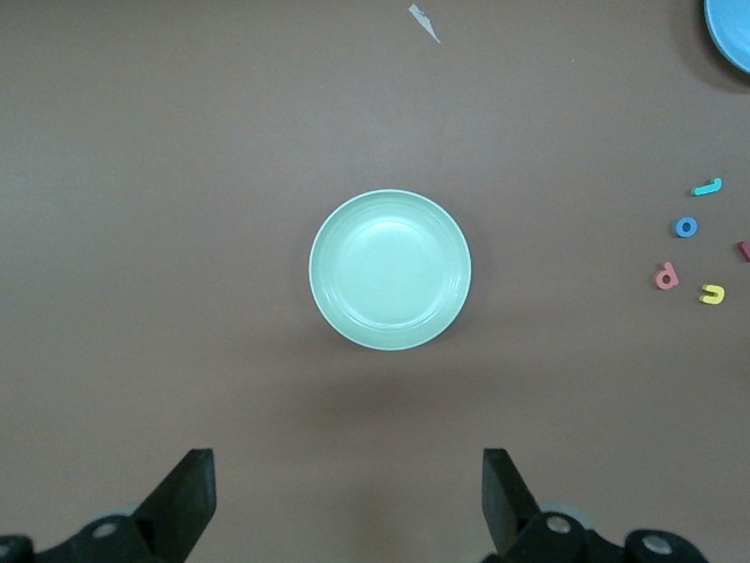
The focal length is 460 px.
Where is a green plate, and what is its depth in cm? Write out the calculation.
Pixel: (389, 255)
Edges: (309, 269), (470, 269)
Size in pixels = 470 - 309 = 161 px
True size ≈ 19.6 cm
Distance from the camera = focal length × true size / size in pixels = 460 × 19.6 / 161 = 56.0 cm
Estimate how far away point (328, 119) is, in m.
0.55
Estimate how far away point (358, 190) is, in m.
0.57
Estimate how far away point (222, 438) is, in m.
0.62
